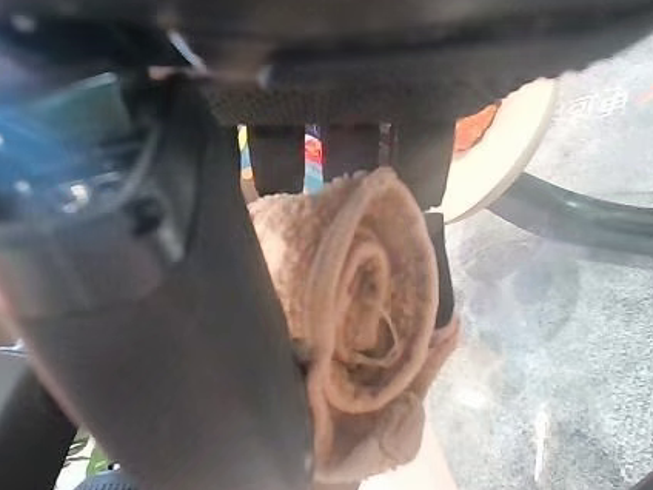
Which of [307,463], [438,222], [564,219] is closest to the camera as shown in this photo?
[307,463]

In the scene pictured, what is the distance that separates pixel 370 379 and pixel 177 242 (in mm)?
54

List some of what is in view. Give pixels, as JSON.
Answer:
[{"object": "rolled cloth", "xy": [367, 298]}]

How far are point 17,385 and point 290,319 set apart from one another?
111mm

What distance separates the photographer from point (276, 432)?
70 mm

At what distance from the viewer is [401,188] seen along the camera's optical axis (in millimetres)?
88

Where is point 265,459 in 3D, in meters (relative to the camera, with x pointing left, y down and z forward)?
(0.009, 0.033, 0.070)

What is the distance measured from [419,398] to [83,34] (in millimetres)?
84

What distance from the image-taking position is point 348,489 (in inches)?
4.18

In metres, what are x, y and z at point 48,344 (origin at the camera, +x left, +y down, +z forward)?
(0.031, 0.011, 0.050)

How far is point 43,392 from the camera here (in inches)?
5.66

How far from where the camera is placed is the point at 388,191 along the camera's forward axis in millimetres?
86

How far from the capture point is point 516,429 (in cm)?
61.7

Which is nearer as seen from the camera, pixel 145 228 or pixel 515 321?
pixel 145 228

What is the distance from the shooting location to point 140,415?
0.058 meters

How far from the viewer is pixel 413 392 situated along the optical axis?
0.094 metres

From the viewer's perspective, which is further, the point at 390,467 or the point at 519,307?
the point at 519,307
